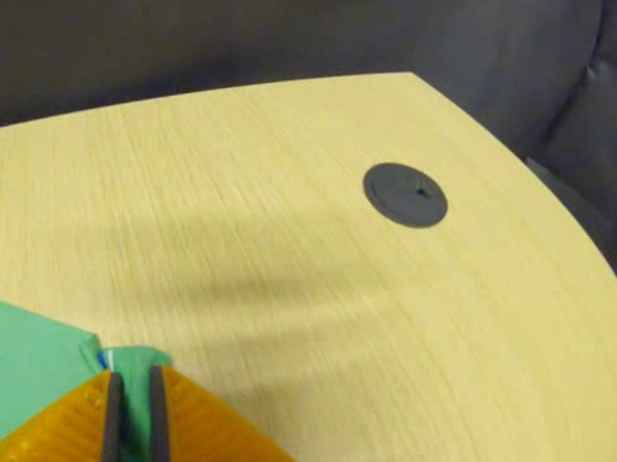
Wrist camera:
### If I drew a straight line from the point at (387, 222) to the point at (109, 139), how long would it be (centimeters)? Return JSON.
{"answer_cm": 18.1}

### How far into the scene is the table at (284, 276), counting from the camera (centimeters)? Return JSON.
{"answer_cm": 19.5}

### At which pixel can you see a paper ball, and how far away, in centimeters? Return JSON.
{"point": null, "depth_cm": null}

